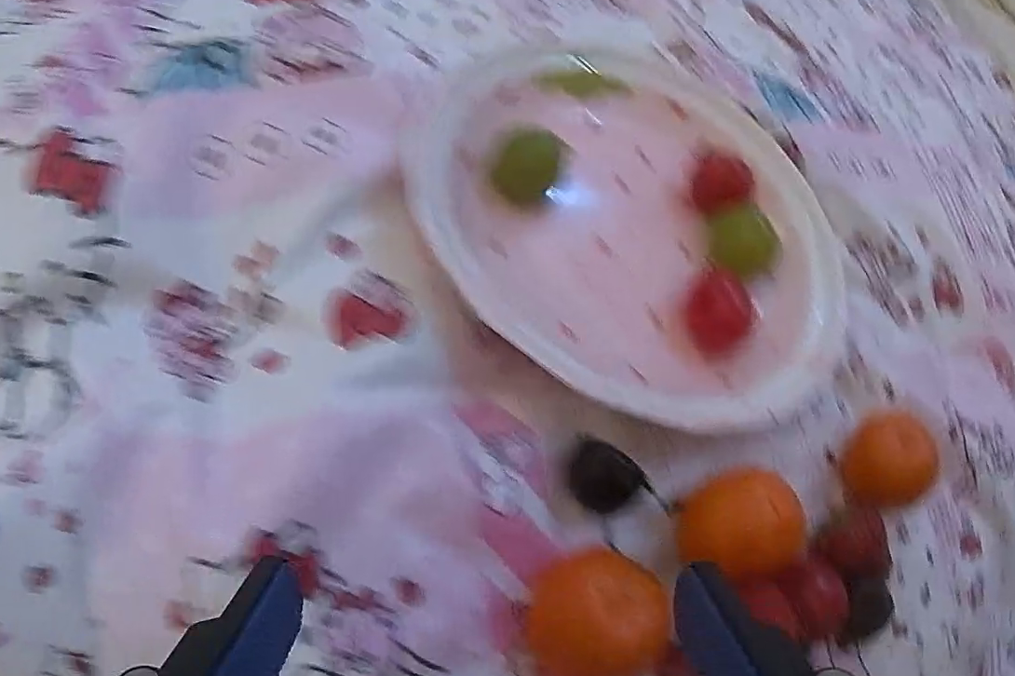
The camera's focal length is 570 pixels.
To stop the red cherry tomato seen at (717, 310) from being pushed sideways into the green grape seen at (531, 155), which side of the red cherry tomato seen at (717, 310) should a stopper go on, left or right, as the camera sees it?
left

If things can only be pushed leftward in the camera's view, which of the green grape seen at (531, 155) or the red cherry tomato seen at (717, 310) should be pushed to widen the gap between them?
the green grape

A graduated filter darkens the photo progressively toward its bottom edge. Which of the dark fruit seen at (603, 478) or the red cherry tomato seen at (717, 310) gets darkened more?
the dark fruit

